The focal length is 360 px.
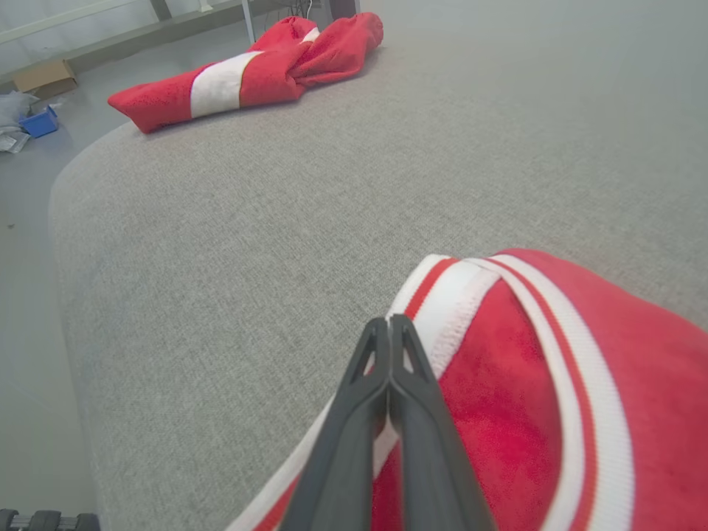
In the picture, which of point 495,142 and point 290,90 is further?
point 290,90

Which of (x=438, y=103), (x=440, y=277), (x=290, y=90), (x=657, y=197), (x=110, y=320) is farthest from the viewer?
(x=290, y=90)

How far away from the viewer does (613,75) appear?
0.799ft

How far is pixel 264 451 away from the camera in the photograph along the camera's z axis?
0.119 m

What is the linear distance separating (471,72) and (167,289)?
26.2 cm

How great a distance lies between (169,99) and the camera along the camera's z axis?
11.95 inches

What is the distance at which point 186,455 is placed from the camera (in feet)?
0.417

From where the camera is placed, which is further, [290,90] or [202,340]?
[290,90]

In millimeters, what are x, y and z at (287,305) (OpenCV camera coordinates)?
(-28, 17, 157)

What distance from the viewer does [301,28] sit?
40.7cm

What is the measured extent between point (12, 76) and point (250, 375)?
2336 millimetres

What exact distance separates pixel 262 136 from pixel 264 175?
0.052 metres

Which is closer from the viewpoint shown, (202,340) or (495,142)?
(202,340)

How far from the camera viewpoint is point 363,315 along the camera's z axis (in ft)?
0.465

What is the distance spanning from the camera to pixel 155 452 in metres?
0.132

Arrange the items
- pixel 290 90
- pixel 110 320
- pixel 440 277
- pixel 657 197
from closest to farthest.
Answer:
pixel 440 277, pixel 657 197, pixel 110 320, pixel 290 90

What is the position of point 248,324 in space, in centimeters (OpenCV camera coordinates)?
(-4.4, 2.5, 15.7)

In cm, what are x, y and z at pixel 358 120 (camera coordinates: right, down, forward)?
(0.4, -9.7, 25.5)

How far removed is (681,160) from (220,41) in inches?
90.96

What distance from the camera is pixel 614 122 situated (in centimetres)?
19.8

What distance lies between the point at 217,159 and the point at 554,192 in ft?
0.699

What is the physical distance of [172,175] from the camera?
10.48 inches

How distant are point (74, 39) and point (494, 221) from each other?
2487 mm
